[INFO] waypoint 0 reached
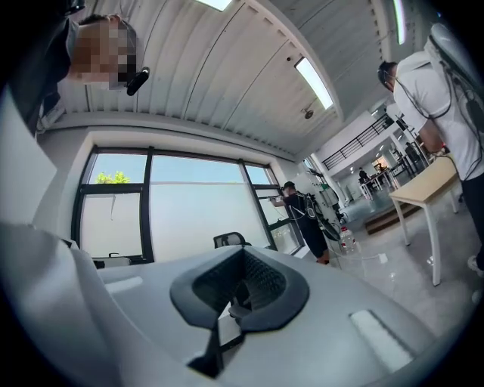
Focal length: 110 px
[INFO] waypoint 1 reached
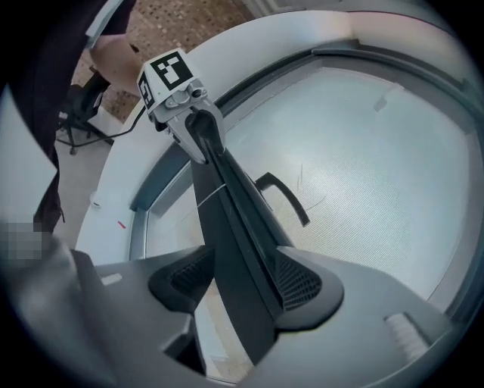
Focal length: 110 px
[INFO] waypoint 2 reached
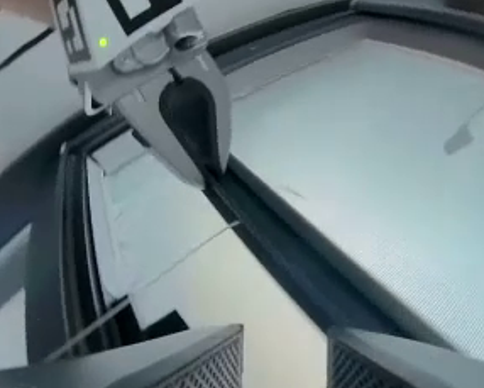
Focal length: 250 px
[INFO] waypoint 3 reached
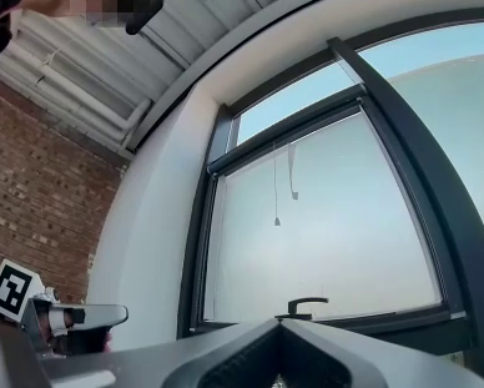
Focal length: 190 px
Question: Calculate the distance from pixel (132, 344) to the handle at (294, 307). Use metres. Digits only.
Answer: 0.55

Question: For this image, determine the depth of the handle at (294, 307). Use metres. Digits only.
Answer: 0.44

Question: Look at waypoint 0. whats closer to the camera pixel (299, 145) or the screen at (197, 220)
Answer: screen at (197, 220)

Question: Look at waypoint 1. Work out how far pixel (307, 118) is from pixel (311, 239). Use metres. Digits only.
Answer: 0.31

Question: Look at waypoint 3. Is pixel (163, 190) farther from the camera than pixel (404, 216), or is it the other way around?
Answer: pixel (163, 190)

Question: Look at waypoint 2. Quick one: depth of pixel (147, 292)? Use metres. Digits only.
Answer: 0.26

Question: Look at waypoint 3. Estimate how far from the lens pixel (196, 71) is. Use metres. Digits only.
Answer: 1.36

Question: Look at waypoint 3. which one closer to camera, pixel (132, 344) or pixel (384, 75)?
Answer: pixel (132, 344)

